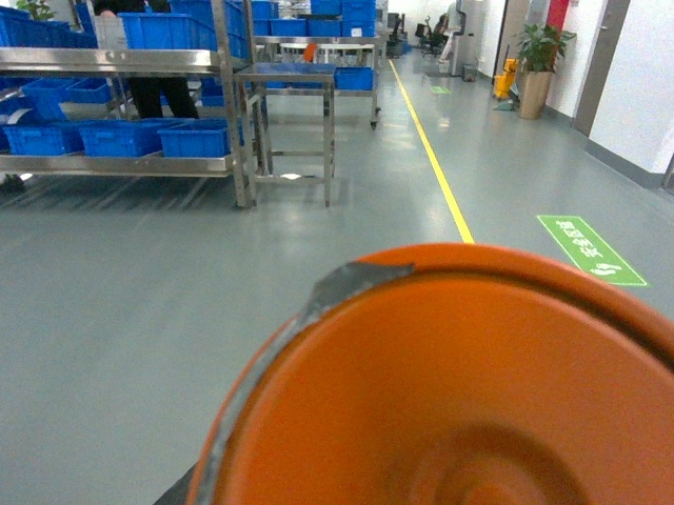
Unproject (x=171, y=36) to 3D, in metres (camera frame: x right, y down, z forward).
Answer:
(-0.845, -1.098, 2.043)

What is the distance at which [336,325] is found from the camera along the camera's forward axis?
115 millimetres

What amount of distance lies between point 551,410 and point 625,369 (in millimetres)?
20

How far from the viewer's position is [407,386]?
12.0 cm

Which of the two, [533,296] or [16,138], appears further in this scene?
[16,138]

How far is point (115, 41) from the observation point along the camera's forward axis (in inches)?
103.67

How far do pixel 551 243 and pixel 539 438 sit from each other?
244.8 centimetres

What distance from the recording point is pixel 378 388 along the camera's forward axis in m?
0.12

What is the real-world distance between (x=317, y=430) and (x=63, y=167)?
2.84m

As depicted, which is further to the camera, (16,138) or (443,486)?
(16,138)

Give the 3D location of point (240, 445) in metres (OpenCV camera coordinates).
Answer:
(-0.023, 0.040, 0.092)

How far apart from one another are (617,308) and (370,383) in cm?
6.6

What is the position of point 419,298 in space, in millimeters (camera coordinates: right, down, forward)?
(21, 11, 122)

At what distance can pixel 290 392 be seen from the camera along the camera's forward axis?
0.337 feet

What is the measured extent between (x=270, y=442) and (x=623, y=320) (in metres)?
0.09

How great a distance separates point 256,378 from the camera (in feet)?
0.34

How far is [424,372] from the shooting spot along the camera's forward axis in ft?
0.40

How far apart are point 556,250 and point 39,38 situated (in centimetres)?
296.0

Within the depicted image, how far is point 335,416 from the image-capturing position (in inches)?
4.36

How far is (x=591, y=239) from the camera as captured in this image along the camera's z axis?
92.81 inches
